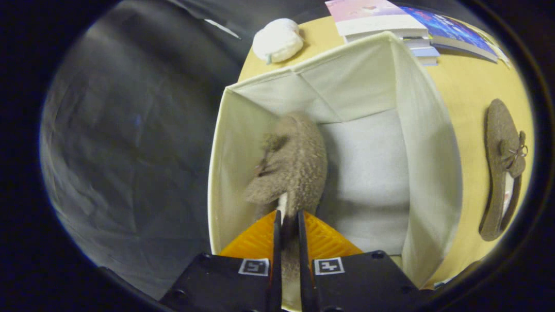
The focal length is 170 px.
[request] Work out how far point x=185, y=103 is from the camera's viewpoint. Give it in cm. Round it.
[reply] 46 centimetres
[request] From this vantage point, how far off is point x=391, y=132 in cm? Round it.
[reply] 17 centimetres
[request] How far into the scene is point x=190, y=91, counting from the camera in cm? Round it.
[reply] 47 centimetres
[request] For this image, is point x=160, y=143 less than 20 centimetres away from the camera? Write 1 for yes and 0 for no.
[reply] 0
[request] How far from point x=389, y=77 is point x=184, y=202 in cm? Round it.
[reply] 61 centimetres
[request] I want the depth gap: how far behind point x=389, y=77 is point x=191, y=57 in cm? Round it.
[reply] 32 centimetres
